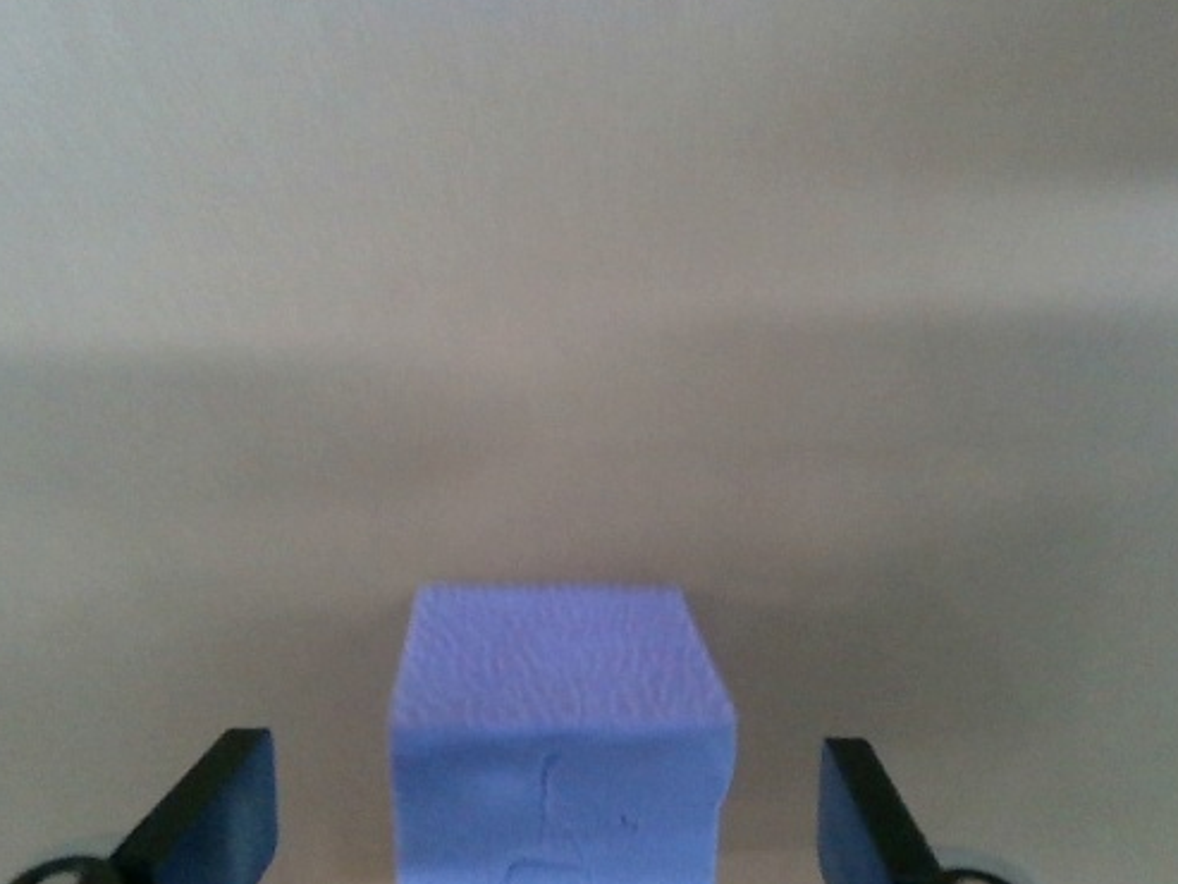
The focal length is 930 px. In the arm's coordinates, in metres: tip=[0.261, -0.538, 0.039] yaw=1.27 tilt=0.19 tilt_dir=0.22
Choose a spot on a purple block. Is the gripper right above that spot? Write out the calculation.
Purple block: at (565, 722)
Going straight down, the gripper lands at: (549, 783)
Offset right in the picture ≈ 0.002 m
Offset up in the picture ≈ 0.021 m
Picture right, in the arm's axes = (cos(yaw), sin(yaw)) = (cos(1.27), sin(1.27)) = (0.296, 0.955)
Picture up, in the arm's axes = (-sin(yaw), cos(yaw)) = (-0.955, 0.296)
Move = offset right × picture right + offset up × picture up = 0.002 × (0.296, 0.955) + 0.021 × (-0.955, 0.296) = (-0.019, 0.008) m
New position = tip + move = (0.261, -0.538) + (-0.019, 0.008) = (0.242, -0.530) m
Distance to move = √((-0.019)² + 0.008²) = 0.021 m
Lined up (within 0.02 m)? 0.021 ≥ 0.02, so no
